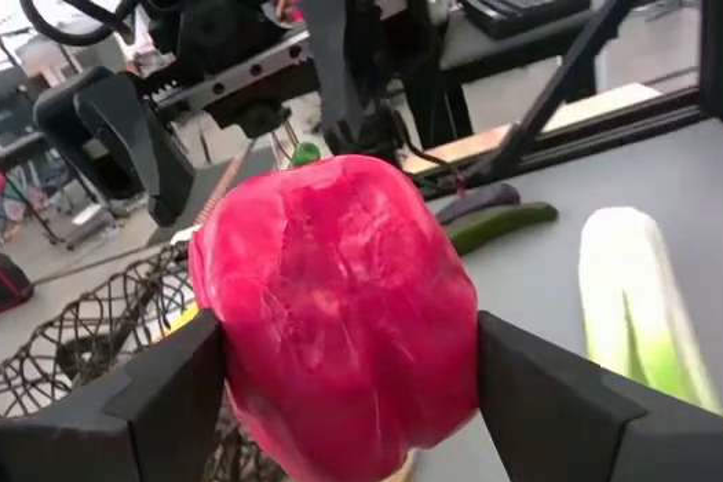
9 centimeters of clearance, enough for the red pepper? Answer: yes
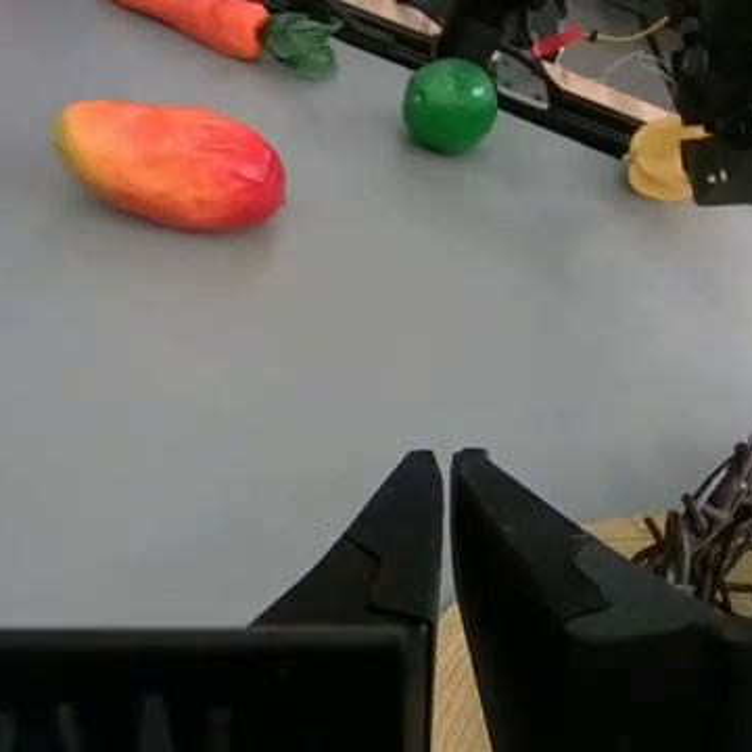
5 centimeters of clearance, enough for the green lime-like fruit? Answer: no
